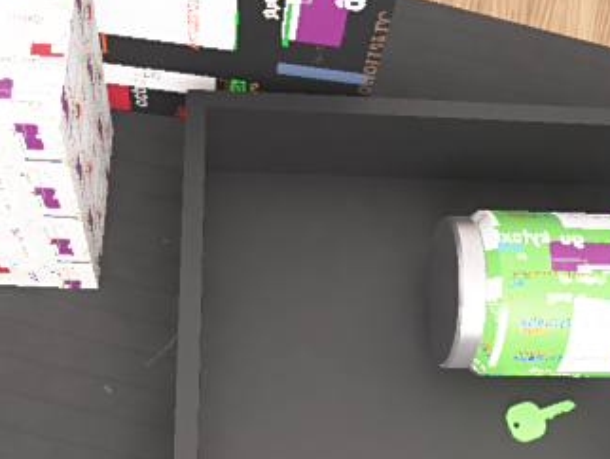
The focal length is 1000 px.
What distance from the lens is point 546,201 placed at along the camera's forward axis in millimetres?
623

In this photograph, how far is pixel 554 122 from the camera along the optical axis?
22.14 inches

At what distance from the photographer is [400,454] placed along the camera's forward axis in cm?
54.6

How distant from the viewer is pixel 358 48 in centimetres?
54.5

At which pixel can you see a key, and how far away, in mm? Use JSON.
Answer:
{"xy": [531, 420], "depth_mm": 558}

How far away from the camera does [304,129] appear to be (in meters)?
0.567

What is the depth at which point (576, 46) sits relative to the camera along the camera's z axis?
68.1cm

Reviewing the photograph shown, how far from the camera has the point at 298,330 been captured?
0.571m

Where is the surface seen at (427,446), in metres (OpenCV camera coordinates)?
(0.068, 0.121, 0.549)

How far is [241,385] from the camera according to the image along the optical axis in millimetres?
553
